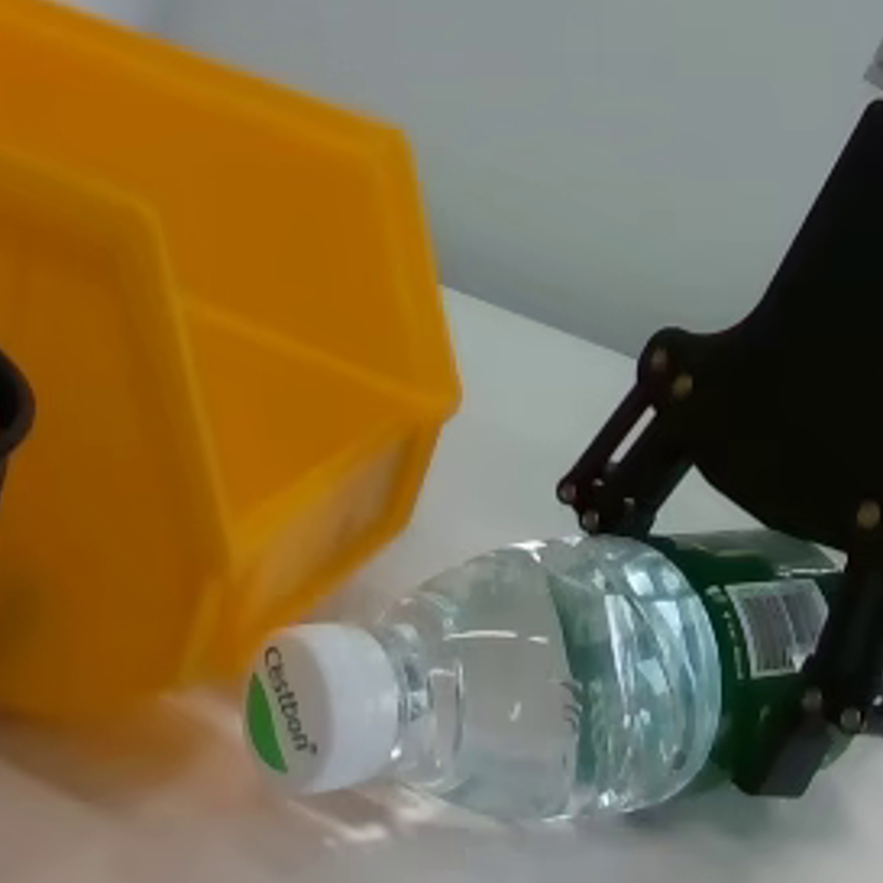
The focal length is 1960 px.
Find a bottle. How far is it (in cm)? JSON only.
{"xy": [557, 677], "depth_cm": 41.3}
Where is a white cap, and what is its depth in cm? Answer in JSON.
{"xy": [321, 693], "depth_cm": 38.2}
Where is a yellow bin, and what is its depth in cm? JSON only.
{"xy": [40, 231], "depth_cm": 37.2}
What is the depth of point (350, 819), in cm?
41.8
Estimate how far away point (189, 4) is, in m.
0.896
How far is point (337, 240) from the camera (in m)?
0.495
